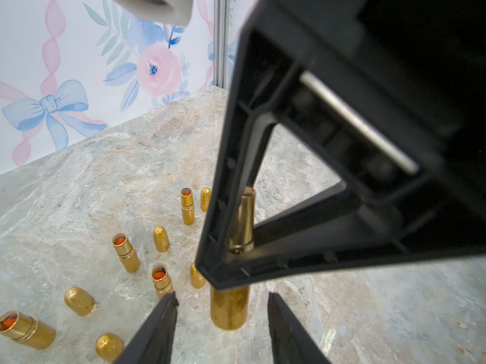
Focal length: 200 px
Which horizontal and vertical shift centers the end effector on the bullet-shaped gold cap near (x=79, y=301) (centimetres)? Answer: The offset is 15.1 cm left and 11.4 cm down.
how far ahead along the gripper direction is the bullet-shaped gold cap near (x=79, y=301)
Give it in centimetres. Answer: Something like 7.9 cm.
